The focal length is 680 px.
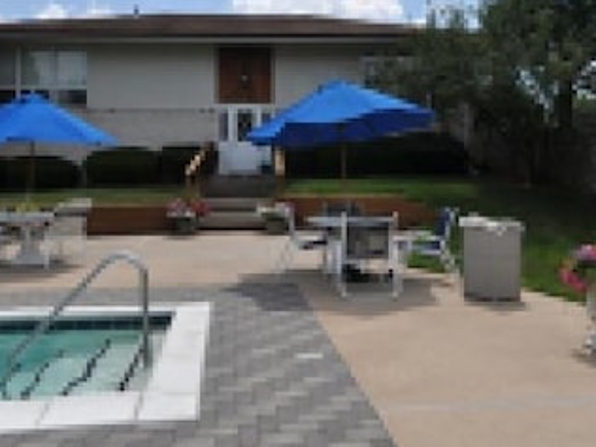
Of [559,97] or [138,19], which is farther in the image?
[138,19]

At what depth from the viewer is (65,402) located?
15.5 ft

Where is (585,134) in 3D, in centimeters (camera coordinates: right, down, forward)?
(774, -240, 1797)

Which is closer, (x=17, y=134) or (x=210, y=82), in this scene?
(x=17, y=134)

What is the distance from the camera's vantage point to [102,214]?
15.5 metres

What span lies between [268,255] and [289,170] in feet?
34.4

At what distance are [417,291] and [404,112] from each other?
7.51 feet

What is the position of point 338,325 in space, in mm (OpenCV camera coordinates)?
(414, 1014, 6941)

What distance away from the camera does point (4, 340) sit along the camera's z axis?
7.41 m

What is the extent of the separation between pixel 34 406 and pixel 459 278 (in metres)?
6.12

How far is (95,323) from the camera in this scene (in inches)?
297

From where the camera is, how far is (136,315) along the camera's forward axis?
7.53m

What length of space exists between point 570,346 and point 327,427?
2.92 metres

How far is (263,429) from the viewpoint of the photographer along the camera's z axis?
4.32 metres

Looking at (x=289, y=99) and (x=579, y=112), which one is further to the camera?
(x=289, y=99)

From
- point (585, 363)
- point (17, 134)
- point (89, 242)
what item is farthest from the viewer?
point (89, 242)

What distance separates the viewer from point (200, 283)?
9161 millimetres

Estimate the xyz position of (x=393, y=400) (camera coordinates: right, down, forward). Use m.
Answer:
(0.67, 1.23, 4.86)

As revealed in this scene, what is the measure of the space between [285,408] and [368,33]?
19.9 metres

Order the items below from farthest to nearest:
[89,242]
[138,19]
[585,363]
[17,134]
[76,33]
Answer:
[138,19] > [76,33] > [89,242] > [17,134] > [585,363]

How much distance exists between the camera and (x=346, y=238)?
8328 millimetres

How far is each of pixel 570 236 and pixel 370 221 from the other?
21.6 ft

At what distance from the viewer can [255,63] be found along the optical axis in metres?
23.8
